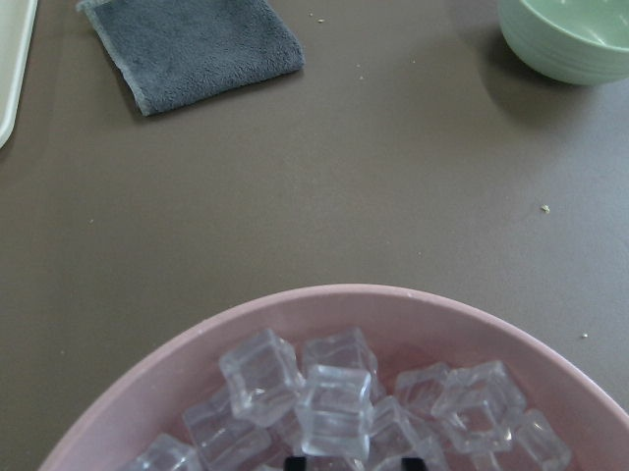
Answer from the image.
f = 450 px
Which is closer to where the photo was taken from, point 265,84 or point 44,233?
=> Point 44,233
What's the distance to point 612,437 from the camera position? Report lengths in centimetres.
=> 14.4 cm
Distance from point 451,280 to point 27,244? Report lengths in centimetres.
=> 24.4 cm
distance from camera to point 350,330? Report lengths in centimetres.
=> 17.1 cm
Need to know if point 451,280 is further from the camera than point 546,104. True or false?
=> False
distance from camera to point 27,244? Report lengths in centimetres.
=> 25.7 cm
how far apart point 546,104 and point 265,84
Report lengths in centimetres.
=> 20.9 cm
